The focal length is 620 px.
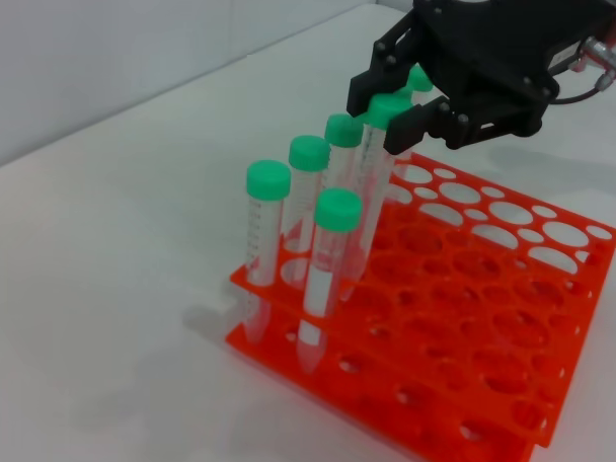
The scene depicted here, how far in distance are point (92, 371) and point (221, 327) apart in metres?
0.069

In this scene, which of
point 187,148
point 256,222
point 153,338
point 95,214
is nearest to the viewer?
point 256,222

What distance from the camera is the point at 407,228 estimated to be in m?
0.370

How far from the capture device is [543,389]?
278mm

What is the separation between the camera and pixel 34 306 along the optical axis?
334 millimetres

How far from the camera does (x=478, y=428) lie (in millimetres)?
300

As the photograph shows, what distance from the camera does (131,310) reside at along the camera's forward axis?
1.119 feet

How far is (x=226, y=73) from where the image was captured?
0.638 meters

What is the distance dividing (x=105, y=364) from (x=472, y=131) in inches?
8.29

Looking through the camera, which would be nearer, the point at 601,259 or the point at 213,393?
the point at 213,393

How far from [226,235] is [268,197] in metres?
0.148

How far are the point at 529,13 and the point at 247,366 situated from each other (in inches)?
8.58

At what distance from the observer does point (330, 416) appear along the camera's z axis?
302 millimetres

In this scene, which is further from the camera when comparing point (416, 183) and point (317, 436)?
point (416, 183)

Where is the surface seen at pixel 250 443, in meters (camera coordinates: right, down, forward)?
(-0.026, 0.098, 0.284)

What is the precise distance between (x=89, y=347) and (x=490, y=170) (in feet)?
1.210

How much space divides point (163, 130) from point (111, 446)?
0.304 metres

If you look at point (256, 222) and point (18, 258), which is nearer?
point (256, 222)

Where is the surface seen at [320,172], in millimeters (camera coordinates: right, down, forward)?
(6, -28, 297)

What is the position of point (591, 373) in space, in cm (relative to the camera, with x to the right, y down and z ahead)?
(16.0, 8.1, 35.2)

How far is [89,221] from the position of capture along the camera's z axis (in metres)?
0.402

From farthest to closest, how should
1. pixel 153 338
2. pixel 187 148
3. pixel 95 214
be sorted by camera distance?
pixel 187 148
pixel 95 214
pixel 153 338

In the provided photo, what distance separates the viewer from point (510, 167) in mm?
550
